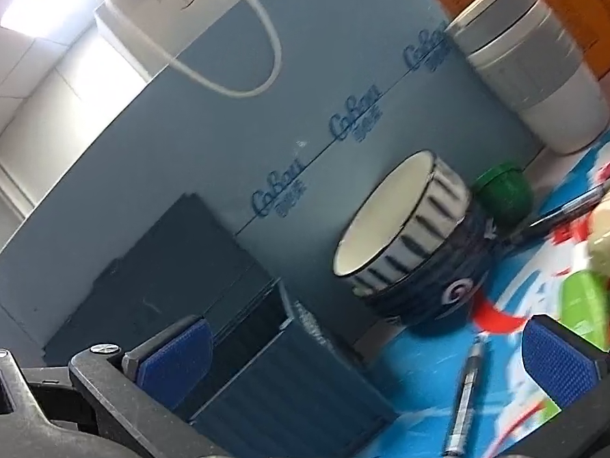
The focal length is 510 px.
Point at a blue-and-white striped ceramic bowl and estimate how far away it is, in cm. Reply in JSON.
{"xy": [416, 258], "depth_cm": 31.7}
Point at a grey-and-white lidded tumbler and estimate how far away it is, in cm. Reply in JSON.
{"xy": [533, 66], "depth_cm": 36.4}
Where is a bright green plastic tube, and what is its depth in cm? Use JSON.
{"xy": [584, 306], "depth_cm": 22.4}
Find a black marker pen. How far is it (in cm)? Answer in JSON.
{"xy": [553, 217], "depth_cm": 33.1}
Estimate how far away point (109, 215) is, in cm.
37.5
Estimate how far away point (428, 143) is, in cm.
42.4
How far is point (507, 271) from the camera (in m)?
0.338
